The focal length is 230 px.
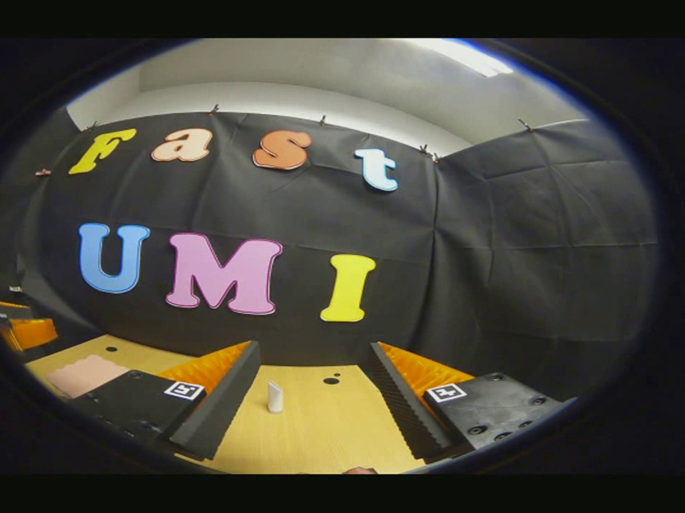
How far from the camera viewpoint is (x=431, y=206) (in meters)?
1.086

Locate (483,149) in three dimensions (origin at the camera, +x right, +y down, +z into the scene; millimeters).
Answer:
(792, -662, 934)

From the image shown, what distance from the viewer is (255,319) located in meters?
0.725

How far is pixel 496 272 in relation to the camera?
733mm

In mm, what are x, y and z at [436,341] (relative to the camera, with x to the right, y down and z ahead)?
(406, 400, 839)

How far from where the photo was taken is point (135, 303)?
54.7 centimetres

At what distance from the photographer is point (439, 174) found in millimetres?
1169

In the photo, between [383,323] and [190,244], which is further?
[383,323]

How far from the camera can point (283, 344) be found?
755mm

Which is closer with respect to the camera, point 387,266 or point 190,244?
point 190,244

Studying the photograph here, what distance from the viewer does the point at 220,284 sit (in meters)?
0.686

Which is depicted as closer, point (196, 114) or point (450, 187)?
point (196, 114)

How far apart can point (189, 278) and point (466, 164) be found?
143.0 centimetres

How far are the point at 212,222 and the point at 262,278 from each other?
29.4 centimetres

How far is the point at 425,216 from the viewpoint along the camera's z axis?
1.055 meters

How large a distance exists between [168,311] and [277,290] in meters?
0.425

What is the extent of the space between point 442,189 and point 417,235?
1.257 feet

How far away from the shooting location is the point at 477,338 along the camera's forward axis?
0.701 m

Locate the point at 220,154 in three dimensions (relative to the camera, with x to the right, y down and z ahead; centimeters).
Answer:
(-48.2, -48.2, 73.7)

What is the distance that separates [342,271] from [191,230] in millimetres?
582

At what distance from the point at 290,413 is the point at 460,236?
101.7cm
